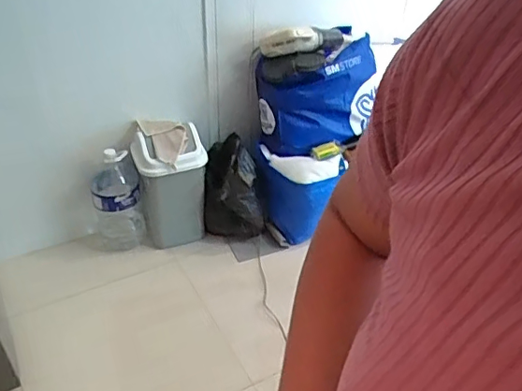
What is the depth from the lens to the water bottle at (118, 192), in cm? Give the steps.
Edges: (111, 147), (125, 250)
Physical size parallel to the image plane ≈ 35.2 cm
Apparent size = √((125 - 111)² + (250 - 147)²) = 104 px
Focal length ≈ 520 px
Distance from the camera = focal length · physical size / apparent size = 520 · 35.2 / 104 = 176.0 cm
